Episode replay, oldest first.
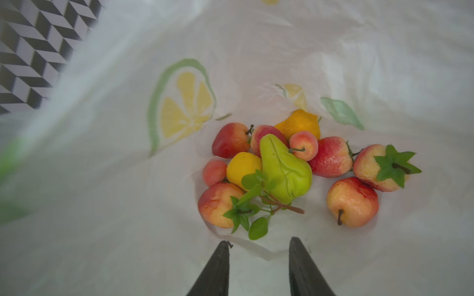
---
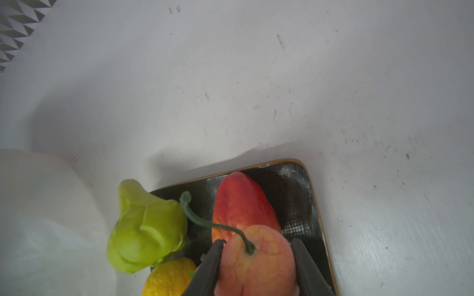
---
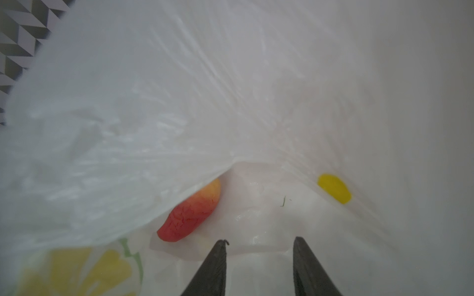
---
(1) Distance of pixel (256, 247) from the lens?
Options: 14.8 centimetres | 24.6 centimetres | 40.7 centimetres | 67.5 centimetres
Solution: 14.8 centimetres
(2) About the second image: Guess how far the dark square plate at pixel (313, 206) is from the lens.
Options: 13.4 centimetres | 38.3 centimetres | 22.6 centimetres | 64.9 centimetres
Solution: 13.4 centimetres
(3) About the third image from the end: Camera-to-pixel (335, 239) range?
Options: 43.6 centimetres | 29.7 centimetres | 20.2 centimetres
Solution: 20.2 centimetres
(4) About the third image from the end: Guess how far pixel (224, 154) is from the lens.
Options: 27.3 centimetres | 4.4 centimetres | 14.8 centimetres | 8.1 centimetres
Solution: 27.3 centimetres
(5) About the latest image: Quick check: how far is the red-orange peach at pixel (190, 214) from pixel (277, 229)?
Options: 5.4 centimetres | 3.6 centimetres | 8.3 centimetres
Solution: 8.3 centimetres
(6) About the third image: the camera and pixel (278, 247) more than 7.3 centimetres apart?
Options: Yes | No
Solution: Yes
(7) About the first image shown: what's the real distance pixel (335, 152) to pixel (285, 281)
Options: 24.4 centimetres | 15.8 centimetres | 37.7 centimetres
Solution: 15.8 centimetres
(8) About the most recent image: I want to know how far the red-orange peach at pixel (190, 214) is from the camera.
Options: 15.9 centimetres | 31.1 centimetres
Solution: 15.9 centimetres
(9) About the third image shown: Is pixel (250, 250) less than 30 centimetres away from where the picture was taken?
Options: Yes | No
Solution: Yes
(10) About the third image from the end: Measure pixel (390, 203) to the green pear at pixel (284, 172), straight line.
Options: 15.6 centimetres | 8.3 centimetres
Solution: 15.6 centimetres
